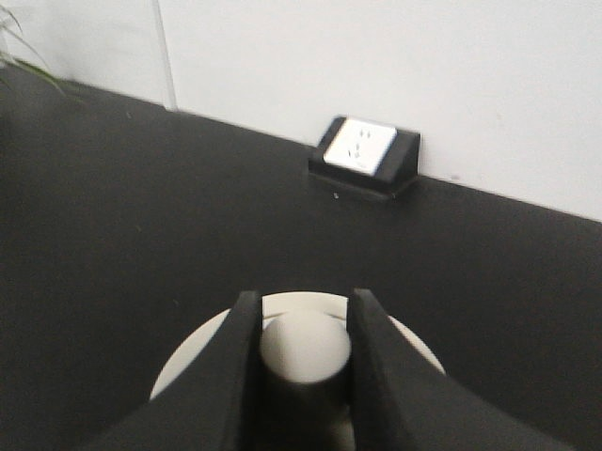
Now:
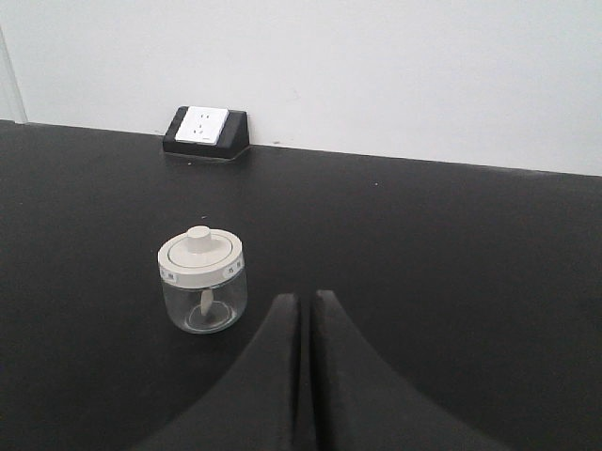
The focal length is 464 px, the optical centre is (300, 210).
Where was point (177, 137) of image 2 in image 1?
[326, 158]
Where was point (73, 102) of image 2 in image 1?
[222, 94]
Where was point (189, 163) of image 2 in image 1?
[335, 195]
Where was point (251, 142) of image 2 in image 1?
[420, 171]
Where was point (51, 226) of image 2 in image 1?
[160, 272]
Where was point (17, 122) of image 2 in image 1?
[166, 108]
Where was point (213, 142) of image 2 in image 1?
[371, 172]
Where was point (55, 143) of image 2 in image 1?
[197, 141]
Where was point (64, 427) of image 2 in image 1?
out of view
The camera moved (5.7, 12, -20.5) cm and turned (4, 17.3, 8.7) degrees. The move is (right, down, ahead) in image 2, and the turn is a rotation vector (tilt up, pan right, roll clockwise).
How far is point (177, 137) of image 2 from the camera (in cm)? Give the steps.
Same point in image 1: (326, 158)
Lens distortion: small
Without the rotation = (326, 158) rotated by (-4, -17.3, -8.7) degrees = (178, 197)
Shift in y = 197 - 137 = 60 px
Pixels from centre = 197 - 210 = -13 px
Depth = (focal length × move down - pixels from centre × move ahead) / shift = (464 × 12 - (-13) × (-20.5)) / 60 = (5568 - 266.5) / 60 = 5301.5 / 60 = 88.4 cm
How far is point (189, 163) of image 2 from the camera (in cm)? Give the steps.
Same point in image 1: (335, 195)
Lens distortion: small
Without the rotation = (335, 195) rotated by (-4, -17.3, -8.7) degrees = (193, 233)
Shift in y = 233 - 163 = 70 px
Pixels from centre = 233 - 210 = 23 px
Depth = (focal length × move down - pixels from centre × move ahead) / shift = (464 × 12 - 23 × (-20.5)) / 70 = (5568 - (-471.5)) / 70 = 6039.5 / 70 = 86.3 cm
